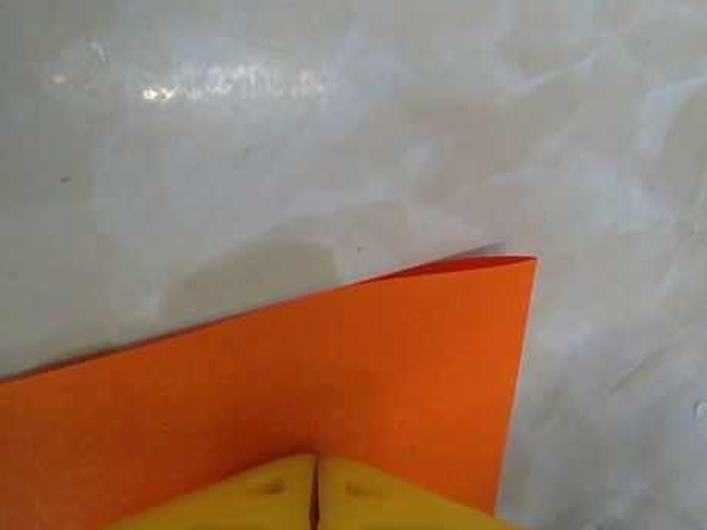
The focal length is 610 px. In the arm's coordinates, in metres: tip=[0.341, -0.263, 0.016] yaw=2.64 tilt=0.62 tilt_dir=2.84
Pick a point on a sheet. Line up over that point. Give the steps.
Sheet: pixel (212, 383)
Where the gripper would land: (312, 483)
Gap right in the picture: about -0.017 m
Gap up in the picture: about 0.024 m
Picture right, in the arm's axes = (cos(yaw), sin(yaw)) = (cos(2.64), sin(2.64)) = (-0.877, 0.481)
Picture up, in the arm's axes = (-sin(yaw), cos(yaw)) = (-0.481, -0.877)
Move = gap right * picture right + gap up * picture up = -0.017 * (-0.877, 0.481) + 0.024 * (-0.481, -0.877) = (0.003, -0.029) m
Goal = tip + move = (0.341, -0.263) + (0.003, -0.029) = (0.344, -0.292) m
Distance to move = sqrt(0.003^2 + (-0.029)^2) = 0.029 m
Lined up already (within 0.02 m)? 0.029 >= 0.02, so no
